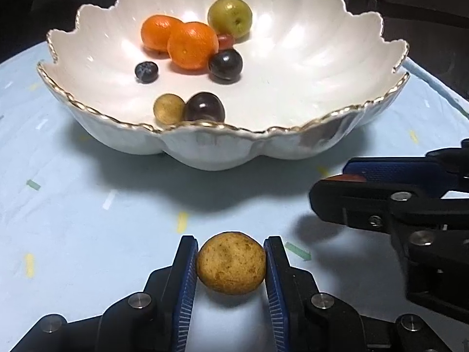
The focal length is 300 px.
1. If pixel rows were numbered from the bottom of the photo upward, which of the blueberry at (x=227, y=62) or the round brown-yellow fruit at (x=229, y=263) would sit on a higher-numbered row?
the blueberry
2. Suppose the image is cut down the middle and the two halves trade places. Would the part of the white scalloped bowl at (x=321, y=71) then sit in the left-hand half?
yes
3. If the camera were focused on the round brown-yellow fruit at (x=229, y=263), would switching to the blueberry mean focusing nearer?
no
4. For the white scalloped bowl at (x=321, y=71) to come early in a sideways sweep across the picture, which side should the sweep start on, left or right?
right
